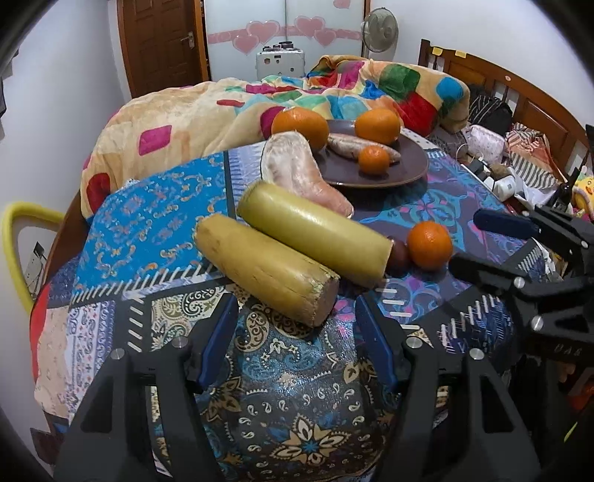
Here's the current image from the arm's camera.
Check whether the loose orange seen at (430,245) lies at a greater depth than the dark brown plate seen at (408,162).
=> no
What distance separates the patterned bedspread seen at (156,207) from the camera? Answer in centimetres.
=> approx. 22.2 centimetres
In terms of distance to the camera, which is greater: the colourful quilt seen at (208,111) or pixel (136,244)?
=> the colourful quilt seen at (208,111)
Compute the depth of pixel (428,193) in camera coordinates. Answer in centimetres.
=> approx. 22.1 centimetres
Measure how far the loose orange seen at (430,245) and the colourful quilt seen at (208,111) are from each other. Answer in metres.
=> approx. 0.568 metres
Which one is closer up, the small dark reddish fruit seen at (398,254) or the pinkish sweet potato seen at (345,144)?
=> the small dark reddish fruit
